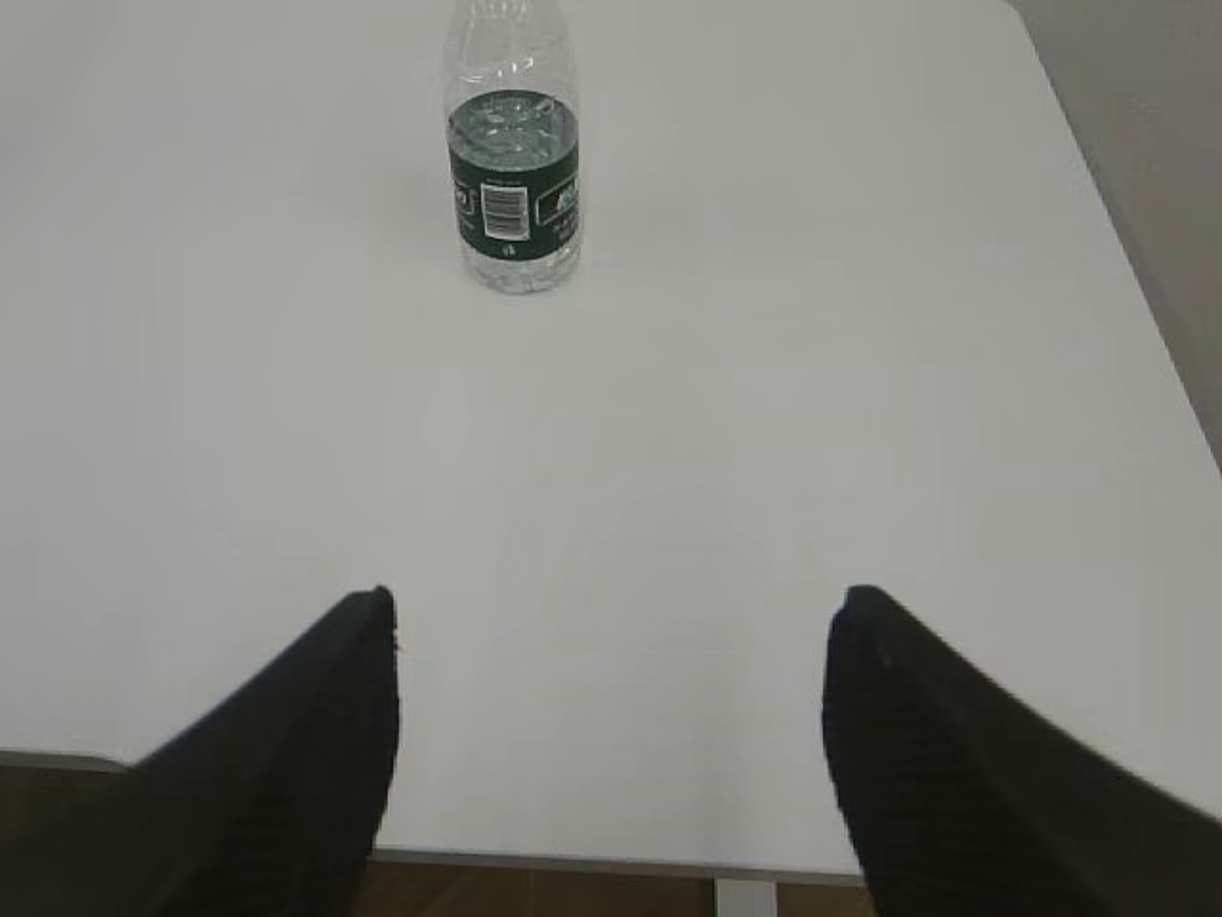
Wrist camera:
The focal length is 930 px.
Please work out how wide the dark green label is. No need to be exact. 6cm
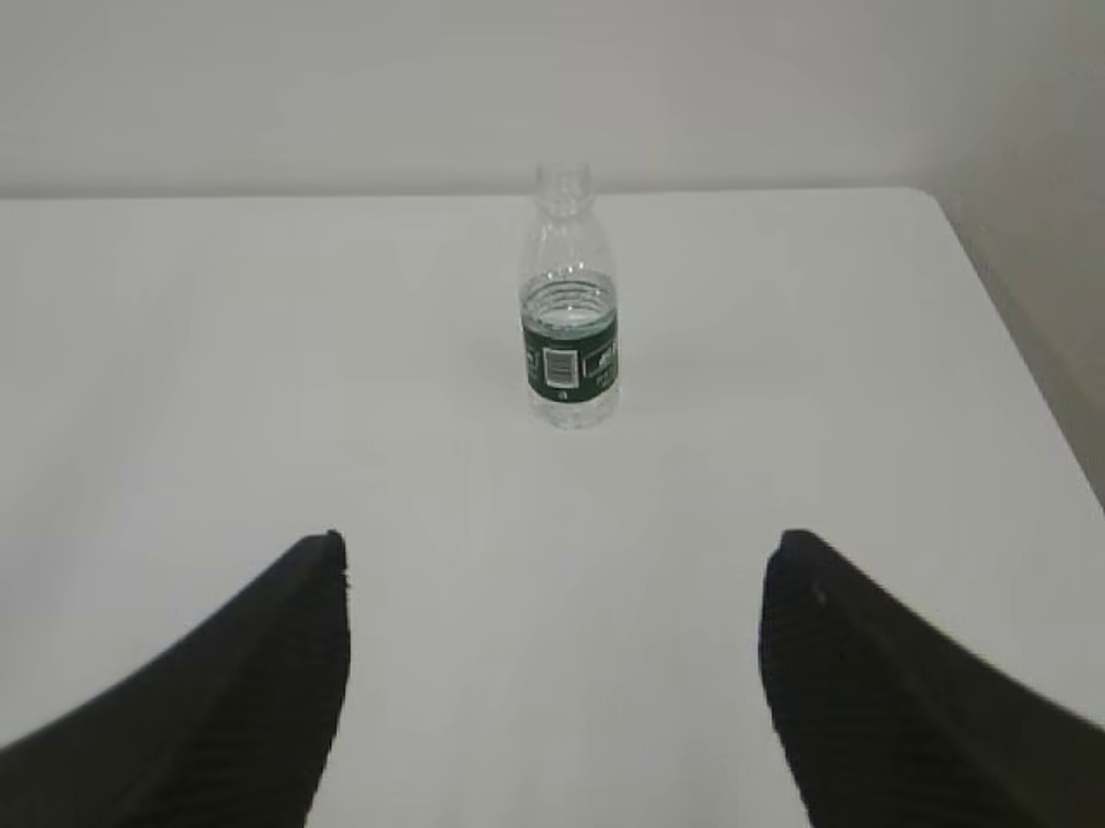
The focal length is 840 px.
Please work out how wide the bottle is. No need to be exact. 6cm
